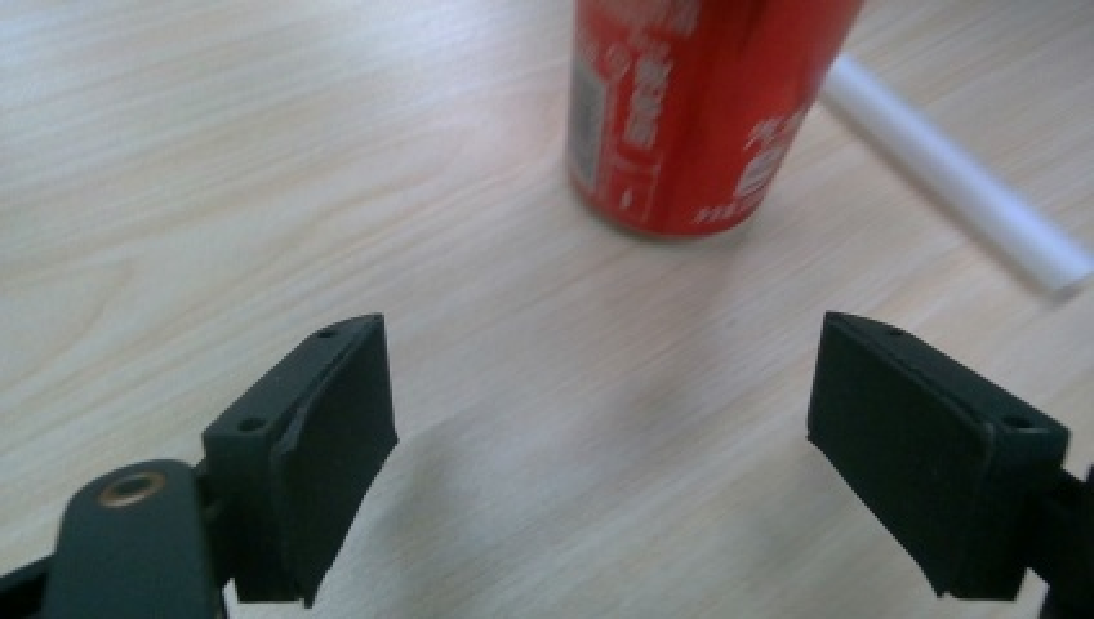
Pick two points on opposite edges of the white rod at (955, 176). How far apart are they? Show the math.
Actual size ≈ 1.3 cm
Edges: (942, 194), (971, 158)
Size in pixels = √((971 − 942)² + (194 − 158)²) = 46 px
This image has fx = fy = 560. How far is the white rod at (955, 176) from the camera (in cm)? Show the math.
Depth = focal length × actual size ÷ size in pixels = 560 × 1.3 ÷ 46 = 15.8 cm
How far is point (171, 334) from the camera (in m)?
0.135
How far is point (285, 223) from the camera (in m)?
0.152
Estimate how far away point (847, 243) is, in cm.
15.3
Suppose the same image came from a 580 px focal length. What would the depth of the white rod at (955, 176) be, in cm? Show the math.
Depth = focal length × actual size ÷ size in pixels = 580 × 1.3 ÷ 46 = 16.4 cm
